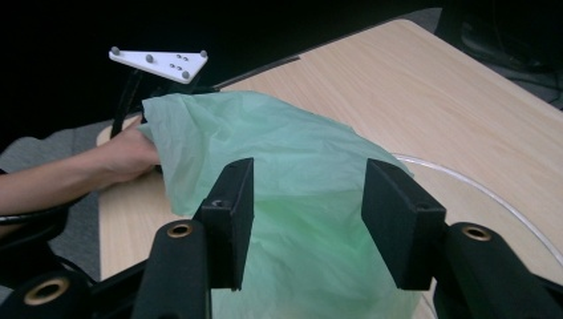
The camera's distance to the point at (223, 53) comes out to 119.4 cm.
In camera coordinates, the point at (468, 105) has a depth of 40.1 cm.
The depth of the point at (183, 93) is 30.5 cm.
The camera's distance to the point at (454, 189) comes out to 32.9 cm.
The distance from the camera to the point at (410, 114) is 40.6 cm.
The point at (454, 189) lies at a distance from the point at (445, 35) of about 139.6 cm.
